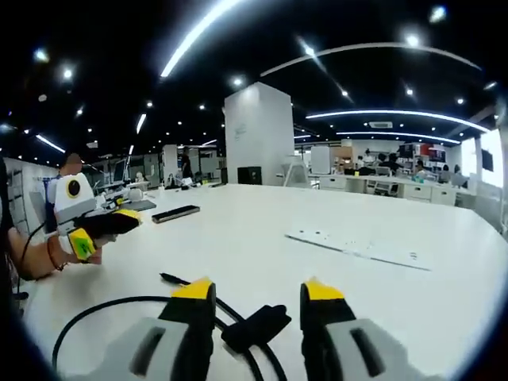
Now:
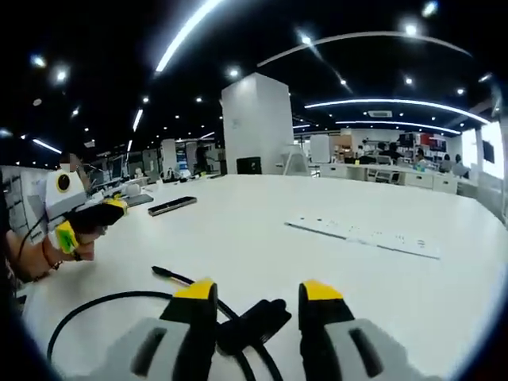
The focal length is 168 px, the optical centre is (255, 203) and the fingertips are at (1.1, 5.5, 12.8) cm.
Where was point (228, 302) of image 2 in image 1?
[234, 306]
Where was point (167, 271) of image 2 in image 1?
[176, 278]
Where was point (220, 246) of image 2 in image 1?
[224, 255]
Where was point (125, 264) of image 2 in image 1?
[132, 269]
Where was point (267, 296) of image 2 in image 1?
[269, 302]
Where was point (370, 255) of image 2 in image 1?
[366, 267]
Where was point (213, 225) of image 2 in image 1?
[217, 235]
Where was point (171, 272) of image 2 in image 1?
[180, 279]
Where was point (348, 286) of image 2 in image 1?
[348, 292]
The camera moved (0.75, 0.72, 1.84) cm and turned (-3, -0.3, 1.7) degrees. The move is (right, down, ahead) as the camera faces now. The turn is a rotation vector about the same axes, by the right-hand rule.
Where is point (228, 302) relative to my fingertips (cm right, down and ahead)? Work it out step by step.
Match in image 1: (234, 306)
Lens distortion: too large to triangulate
Estimated depth ~ 14.2 cm
Right of the camera ~ -2.6 cm
Down from the camera ~ 9.7 cm
Offset = (right, down, depth) - fingertips = (-2.6, 9.7, 14.2) - (1.1, 5.5, 12.8) = (-3.7, 4.2, 1.4) cm
Between the fingers? no
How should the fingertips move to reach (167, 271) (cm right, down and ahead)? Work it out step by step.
Match in image 1: (176, 278)
Lens distortion: too large to triangulate
Estimated depth ~ 17.8 cm
Right of the camera ~ -11.1 cm
Down from the camera ~ 8.7 cm
Offset = (right, down, depth) - fingertips = (-11.1, 8.7, 17.8) - (1.1, 5.5, 12.8) = (-12.2, 3.2, 5.0) cm
Between the fingers? no
